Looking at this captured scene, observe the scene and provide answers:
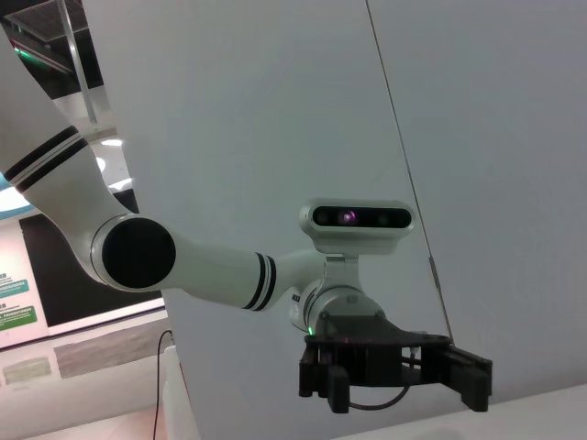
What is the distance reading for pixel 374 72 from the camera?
0.729 m

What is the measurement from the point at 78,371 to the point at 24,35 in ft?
7.964

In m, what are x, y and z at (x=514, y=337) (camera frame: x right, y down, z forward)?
(0.282, 0.153, 0.737)

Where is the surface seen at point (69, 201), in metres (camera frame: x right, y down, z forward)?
(-0.174, -0.015, 0.424)

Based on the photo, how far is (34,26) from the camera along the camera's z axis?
400.8cm

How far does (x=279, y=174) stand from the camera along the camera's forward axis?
75.3 centimetres

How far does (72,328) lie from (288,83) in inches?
145.33

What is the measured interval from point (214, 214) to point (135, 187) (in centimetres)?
11.8

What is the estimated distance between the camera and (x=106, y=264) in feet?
1.346

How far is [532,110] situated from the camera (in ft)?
2.335

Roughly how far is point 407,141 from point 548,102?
0.179 metres

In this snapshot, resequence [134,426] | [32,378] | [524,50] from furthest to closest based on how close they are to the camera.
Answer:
[32,378] > [134,426] > [524,50]

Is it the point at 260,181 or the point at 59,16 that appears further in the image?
the point at 59,16

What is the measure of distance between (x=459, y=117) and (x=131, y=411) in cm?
319.8

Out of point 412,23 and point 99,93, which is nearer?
point 412,23

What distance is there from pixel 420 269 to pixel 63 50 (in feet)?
14.330

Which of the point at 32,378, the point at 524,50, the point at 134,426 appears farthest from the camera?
the point at 32,378

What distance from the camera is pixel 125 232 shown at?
418mm

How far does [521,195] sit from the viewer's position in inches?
28.41

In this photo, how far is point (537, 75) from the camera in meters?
0.708

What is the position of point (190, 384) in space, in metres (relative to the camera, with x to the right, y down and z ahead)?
(-0.152, 0.227, 0.776)

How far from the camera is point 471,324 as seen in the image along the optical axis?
2.430ft

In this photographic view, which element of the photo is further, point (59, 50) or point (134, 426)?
point (59, 50)
